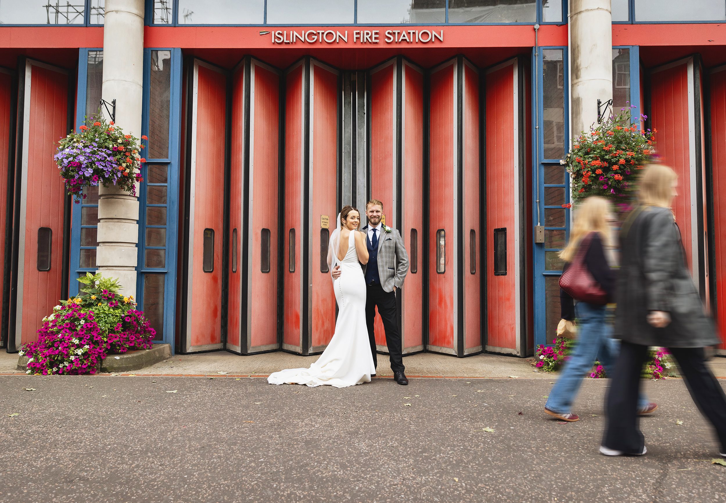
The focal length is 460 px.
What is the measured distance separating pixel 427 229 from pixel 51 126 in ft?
21.9

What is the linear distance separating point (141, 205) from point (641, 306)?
681cm

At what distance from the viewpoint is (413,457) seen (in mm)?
3004

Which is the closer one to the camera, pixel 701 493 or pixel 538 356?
pixel 701 493

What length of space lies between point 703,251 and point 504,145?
3.52 metres

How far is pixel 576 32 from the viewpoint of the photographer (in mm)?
6965

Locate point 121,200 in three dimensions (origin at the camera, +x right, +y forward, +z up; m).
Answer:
(-3.62, 6.96, 0.77)

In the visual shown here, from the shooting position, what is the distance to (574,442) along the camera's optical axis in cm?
326

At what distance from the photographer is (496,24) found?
7.24 metres

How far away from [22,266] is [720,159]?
1161 cm

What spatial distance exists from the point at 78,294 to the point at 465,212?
5.95 meters

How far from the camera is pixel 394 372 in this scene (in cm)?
541

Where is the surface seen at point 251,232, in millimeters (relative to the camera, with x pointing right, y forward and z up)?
(-1800, 7473, 308)

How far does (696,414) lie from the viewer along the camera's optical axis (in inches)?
156

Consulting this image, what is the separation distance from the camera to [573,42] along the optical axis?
701cm

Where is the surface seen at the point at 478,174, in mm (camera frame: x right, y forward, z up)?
(1926, 7754, 1284)

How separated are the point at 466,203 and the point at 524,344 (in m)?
2.37

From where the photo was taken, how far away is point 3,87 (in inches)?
318

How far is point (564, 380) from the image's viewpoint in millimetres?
3596

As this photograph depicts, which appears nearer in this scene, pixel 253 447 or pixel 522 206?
pixel 253 447

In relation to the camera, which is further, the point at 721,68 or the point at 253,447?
the point at 721,68

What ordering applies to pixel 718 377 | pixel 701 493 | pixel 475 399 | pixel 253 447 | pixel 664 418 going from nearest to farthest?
pixel 701 493
pixel 253 447
pixel 664 418
pixel 475 399
pixel 718 377

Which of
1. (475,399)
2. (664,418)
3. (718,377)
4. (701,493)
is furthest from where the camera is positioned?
(718,377)
